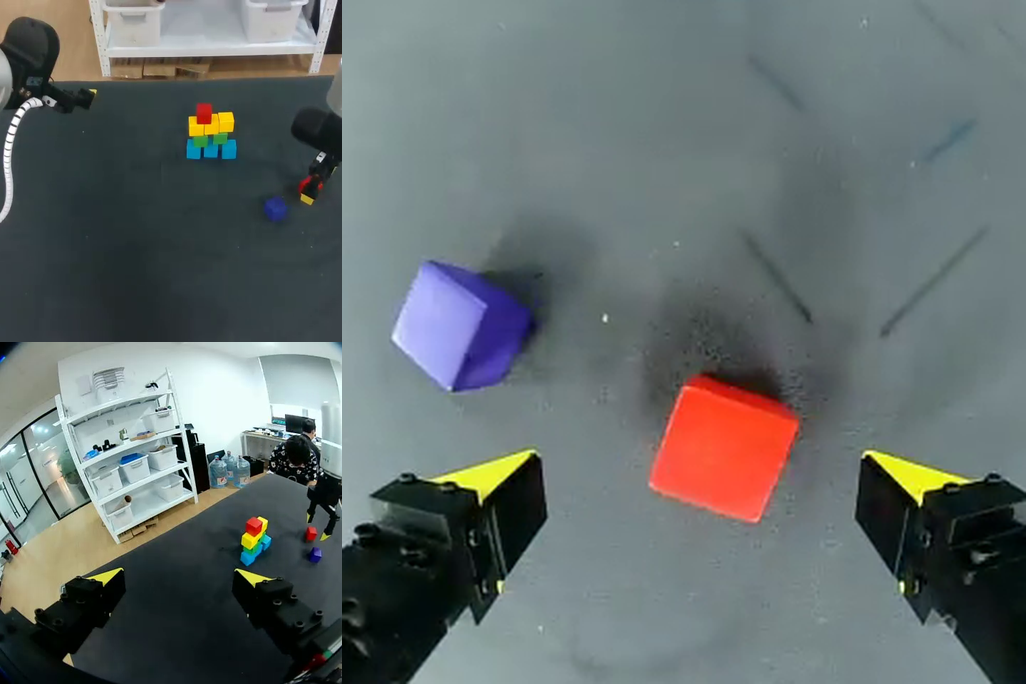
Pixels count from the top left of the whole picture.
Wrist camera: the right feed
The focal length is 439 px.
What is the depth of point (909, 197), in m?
0.13
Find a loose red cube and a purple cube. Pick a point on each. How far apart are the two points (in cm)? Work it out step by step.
Loose red cube: at (725, 447), depth ~ 10.1 cm
Purple cube: at (458, 323), depth ~ 10.8 cm
Gap in the image plane ~ 8.0 cm
Depth gap = 10.8 - 10.1 = 0.7 cm
Straight-line distance = sqrt(gap in the image plane**2 + depth gap**2) = sqrt(8.0**2 + 0.7**2) = 8.0 cm
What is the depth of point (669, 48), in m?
0.14
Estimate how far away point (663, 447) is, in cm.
10.2
